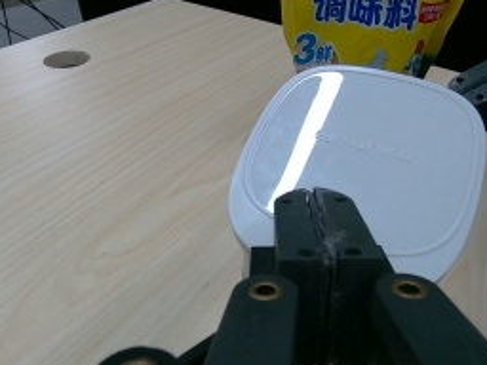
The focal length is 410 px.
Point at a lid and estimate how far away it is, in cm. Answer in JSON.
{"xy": [366, 132], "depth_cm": 14.0}
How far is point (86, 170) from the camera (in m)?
0.313
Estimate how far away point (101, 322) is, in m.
0.219
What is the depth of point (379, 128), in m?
0.140
